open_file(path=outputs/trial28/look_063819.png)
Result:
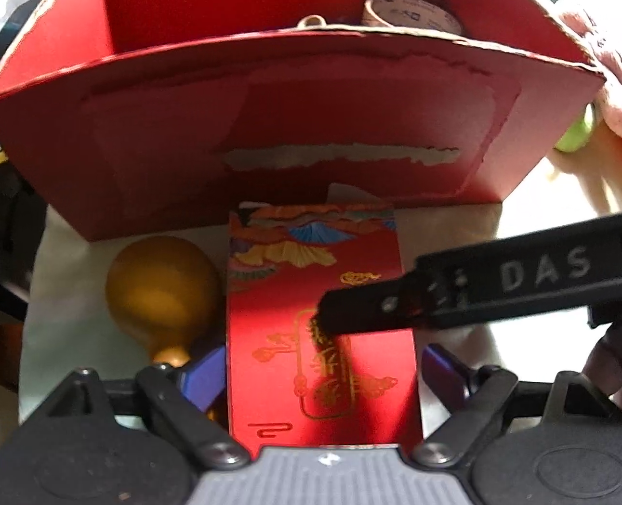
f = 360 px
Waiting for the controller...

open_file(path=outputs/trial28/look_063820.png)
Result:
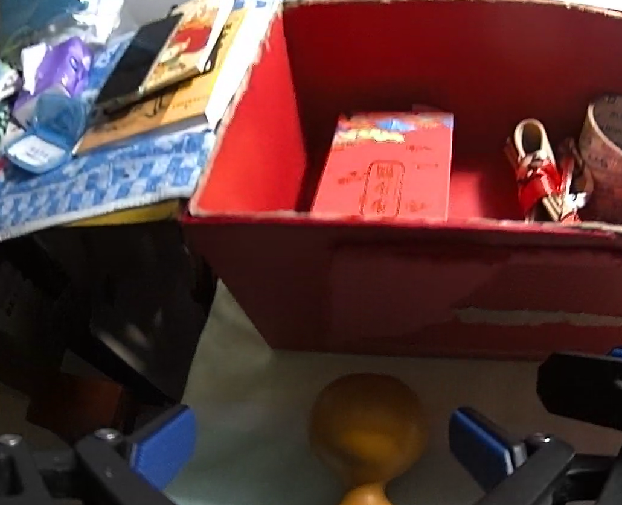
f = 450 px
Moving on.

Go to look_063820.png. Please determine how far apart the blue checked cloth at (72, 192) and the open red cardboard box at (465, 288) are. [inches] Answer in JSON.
{"estimate_in": 16.6}
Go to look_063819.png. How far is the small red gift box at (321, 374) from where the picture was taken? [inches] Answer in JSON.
{"estimate_in": 5.1}
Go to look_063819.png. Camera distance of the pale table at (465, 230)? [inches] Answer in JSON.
{"estimate_in": 8.5}
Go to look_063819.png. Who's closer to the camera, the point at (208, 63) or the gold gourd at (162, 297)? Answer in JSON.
{"estimate": "point at (208, 63)"}
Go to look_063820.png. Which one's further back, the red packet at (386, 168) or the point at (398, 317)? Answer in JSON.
{"estimate": "red packet at (386, 168)"}
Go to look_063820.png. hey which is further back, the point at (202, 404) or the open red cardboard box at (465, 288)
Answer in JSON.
{"estimate": "point at (202, 404)"}
